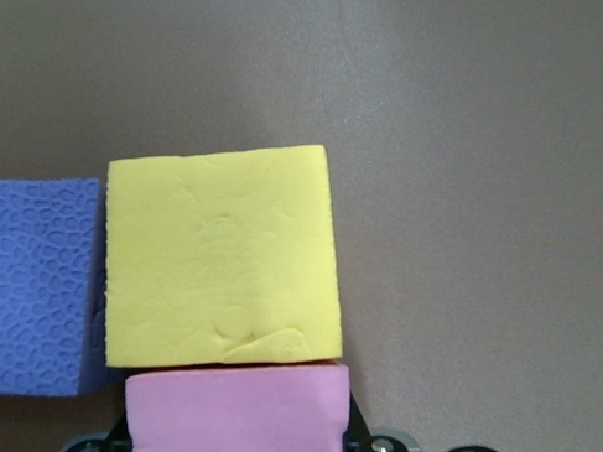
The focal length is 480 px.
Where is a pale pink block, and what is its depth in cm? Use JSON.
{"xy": [239, 443], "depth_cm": 12.3}
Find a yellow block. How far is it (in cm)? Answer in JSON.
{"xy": [222, 260], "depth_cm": 13.2}
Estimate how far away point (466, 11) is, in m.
0.215
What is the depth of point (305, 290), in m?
0.130
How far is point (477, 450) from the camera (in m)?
0.112
